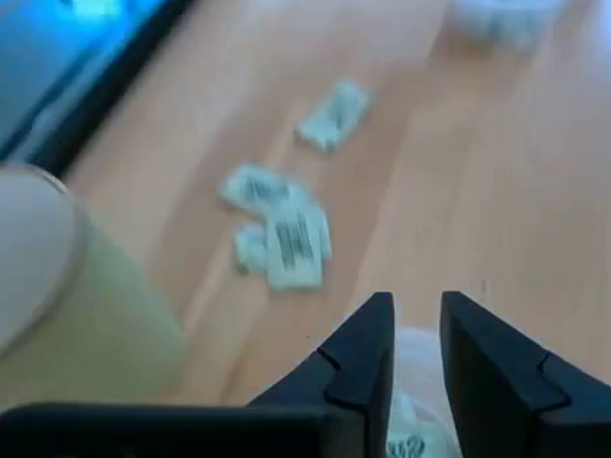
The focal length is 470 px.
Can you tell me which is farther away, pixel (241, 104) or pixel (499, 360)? Pixel (241, 104).
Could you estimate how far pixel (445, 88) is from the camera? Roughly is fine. 357 mm.
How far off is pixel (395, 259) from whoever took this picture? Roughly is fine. 287 mm.
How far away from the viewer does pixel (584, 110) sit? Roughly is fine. 321 mm.
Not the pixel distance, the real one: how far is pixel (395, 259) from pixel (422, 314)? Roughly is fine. 39 mm.
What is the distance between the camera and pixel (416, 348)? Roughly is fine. 255 mm.
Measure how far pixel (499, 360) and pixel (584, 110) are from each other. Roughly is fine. 326 mm.
